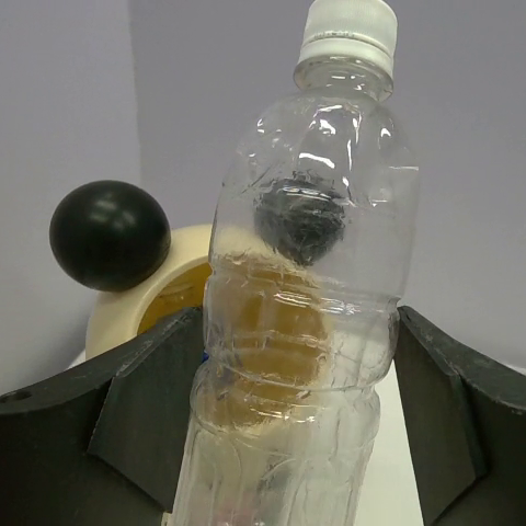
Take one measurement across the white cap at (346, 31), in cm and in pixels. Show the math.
Actual size ≈ 3.3 cm
Edges: (306, 26), (396, 39)
Apparent size = √((396 − 306)² + (39 − 26)²) = 91 px
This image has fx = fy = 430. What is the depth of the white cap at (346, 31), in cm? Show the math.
Depth = focal length × actual size / apparent size = 430 × 3.3 / 91 = 15.6 cm
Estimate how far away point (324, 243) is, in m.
0.130
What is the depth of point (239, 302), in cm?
13.4
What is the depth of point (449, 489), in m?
0.087
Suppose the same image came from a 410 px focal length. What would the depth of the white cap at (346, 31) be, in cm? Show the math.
Depth = focal length × actual size / apparent size = 410 × 3.3 / 91 = 14.9 cm
